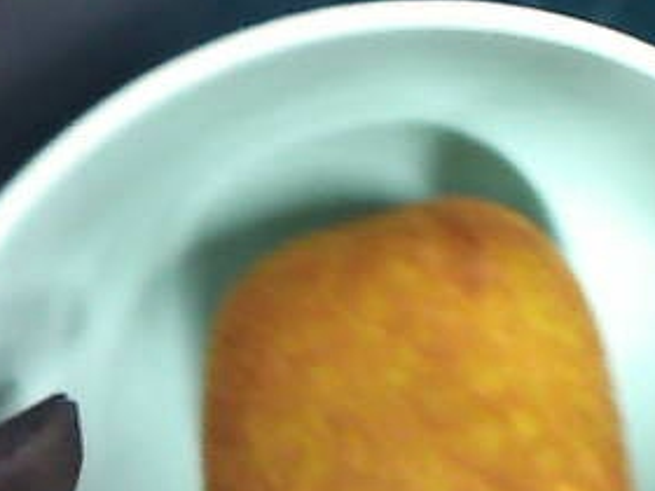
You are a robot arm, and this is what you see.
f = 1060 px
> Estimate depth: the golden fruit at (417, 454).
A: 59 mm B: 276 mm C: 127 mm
C
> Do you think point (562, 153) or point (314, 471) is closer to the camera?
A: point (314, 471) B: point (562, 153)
A
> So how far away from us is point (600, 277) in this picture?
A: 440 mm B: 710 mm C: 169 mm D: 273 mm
C
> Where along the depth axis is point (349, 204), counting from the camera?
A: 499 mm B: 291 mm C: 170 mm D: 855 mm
C
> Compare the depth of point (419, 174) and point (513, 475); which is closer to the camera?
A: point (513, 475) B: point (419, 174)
A
